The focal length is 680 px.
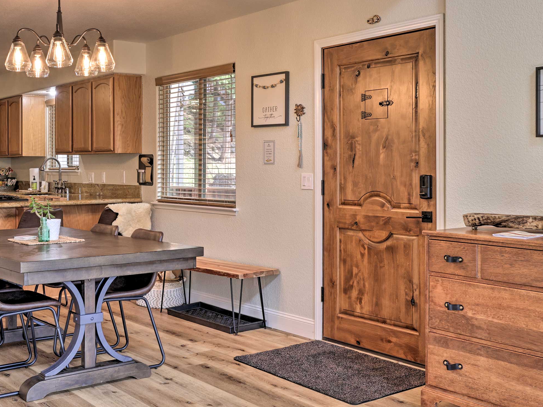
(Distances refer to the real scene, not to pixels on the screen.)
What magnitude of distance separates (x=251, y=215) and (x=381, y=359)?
153cm

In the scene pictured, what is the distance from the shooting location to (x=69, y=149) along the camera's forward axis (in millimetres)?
6977

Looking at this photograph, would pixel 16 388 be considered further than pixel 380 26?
No

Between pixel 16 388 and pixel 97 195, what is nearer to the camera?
pixel 16 388

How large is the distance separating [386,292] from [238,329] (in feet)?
3.84

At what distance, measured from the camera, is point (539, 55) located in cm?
352

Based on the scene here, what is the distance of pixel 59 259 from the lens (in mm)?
3384

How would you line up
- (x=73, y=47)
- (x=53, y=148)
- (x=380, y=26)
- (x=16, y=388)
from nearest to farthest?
(x=16, y=388) → (x=380, y=26) → (x=73, y=47) → (x=53, y=148)

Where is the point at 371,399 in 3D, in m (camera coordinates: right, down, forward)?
(0.50, 1.00, 3.61)

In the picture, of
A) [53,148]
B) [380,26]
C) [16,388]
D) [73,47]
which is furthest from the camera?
[53,148]

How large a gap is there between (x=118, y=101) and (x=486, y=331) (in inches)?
165

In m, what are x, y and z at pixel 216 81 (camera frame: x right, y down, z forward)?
(-0.46, -1.01, 5.59)

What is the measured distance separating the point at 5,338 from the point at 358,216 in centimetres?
252

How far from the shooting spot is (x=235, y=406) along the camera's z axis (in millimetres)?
3438

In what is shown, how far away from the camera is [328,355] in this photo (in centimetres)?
438

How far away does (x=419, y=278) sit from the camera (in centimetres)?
421

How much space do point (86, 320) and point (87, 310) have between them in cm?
6

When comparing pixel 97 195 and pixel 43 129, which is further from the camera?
pixel 43 129

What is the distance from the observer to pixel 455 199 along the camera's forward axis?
12.9 ft

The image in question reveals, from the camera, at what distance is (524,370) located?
120 inches

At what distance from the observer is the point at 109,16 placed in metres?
5.14

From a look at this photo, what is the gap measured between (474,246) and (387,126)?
4.30 feet

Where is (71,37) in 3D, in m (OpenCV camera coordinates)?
(-1.84, -1.54, 6.08)
